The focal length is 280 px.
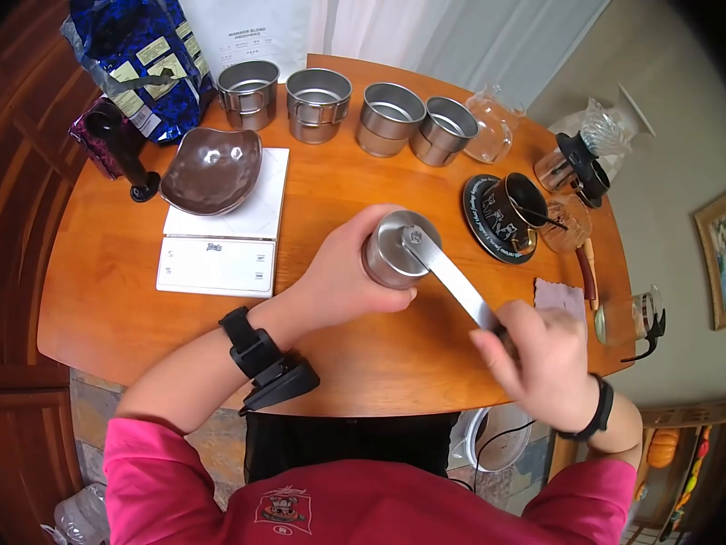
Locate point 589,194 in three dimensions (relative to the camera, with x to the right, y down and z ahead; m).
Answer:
(0.551, -0.192, 0.489)

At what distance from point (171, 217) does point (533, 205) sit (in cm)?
47.0

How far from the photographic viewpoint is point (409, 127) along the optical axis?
325mm

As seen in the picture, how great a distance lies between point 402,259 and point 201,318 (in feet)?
0.73

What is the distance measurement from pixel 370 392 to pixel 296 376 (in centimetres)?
9.3

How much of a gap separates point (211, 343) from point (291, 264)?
13.0 cm

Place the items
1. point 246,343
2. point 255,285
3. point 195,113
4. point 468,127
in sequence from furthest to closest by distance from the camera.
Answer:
point 468,127 → point 195,113 → point 255,285 → point 246,343

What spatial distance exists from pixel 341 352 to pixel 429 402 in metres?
0.12

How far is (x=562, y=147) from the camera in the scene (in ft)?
1.20

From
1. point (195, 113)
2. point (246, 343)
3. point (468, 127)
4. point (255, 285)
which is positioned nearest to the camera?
point (246, 343)

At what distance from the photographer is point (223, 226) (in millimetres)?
264

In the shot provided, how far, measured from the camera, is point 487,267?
361 millimetres

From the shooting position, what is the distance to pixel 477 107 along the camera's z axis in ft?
1.16

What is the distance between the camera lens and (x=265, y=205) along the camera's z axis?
0.28 meters

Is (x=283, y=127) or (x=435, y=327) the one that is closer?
(x=435, y=327)

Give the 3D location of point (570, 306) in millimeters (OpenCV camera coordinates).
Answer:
(354, 53, 376)

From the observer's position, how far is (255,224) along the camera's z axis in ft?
0.89

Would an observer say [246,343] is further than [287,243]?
No

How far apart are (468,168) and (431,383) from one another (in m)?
0.33

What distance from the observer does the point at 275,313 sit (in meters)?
0.21

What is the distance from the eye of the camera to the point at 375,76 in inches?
16.45

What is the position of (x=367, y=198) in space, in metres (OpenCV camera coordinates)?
(0.006, -0.093, 0.345)

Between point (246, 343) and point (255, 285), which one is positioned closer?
point (246, 343)
